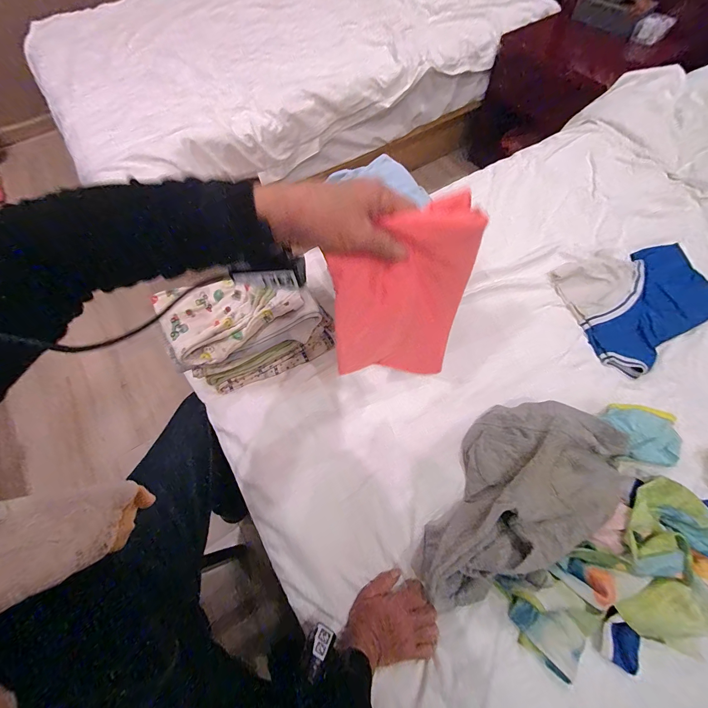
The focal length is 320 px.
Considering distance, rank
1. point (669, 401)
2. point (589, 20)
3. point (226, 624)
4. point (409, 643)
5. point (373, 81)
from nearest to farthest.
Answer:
point (409, 643) → point (669, 401) → point (226, 624) → point (373, 81) → point (589, 20)

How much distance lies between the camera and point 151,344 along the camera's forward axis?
3.785ft

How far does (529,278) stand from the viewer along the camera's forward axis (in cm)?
75.4

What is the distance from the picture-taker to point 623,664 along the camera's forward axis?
0.448 metres

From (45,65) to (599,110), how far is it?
2.079m

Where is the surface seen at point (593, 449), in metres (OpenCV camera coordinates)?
(0.384, 0.154, 0.520)

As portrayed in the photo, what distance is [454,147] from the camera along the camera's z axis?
1.630 meters

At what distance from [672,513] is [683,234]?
2.267ft

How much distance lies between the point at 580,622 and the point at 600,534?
12.1 centimetres

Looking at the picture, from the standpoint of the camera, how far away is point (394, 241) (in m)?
0.297

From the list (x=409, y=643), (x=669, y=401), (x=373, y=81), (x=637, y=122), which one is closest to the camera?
(x=409, y=643)

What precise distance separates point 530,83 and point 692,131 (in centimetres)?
80.9

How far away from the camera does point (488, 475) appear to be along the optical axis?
536 mm

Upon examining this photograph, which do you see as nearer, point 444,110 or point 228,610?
point 228,610

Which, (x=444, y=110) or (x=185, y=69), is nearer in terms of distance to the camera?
(x=185, y=69)

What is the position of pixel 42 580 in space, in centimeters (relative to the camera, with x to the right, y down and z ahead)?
(-20.0, 14.6, 20.9)

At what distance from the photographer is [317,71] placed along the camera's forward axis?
1.154 meters

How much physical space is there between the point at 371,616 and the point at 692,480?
59.4 centimetres

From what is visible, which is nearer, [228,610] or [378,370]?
[378,370]

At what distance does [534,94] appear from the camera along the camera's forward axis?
147.4 cm

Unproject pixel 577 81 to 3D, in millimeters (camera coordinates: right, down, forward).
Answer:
(971, -1182, 1405)

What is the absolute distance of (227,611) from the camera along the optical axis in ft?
2.773

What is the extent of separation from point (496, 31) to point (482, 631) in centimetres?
198.7
